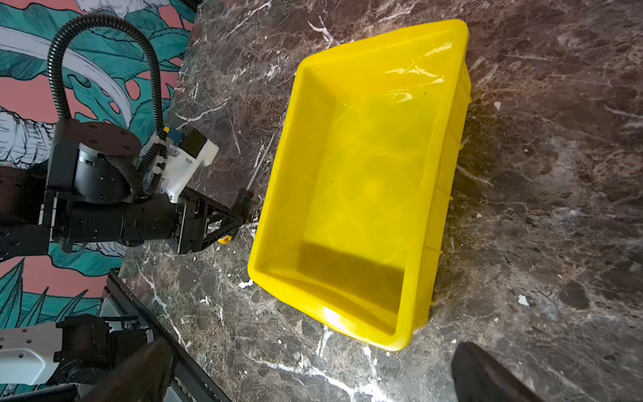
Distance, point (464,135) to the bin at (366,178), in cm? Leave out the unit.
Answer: 10.2
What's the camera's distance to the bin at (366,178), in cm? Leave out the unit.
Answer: 31.9
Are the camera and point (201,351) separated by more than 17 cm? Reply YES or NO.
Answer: YES
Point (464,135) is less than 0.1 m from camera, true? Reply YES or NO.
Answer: NO
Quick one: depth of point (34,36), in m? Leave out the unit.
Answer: 0.537
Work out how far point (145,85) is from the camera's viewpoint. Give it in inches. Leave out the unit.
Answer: 27.8
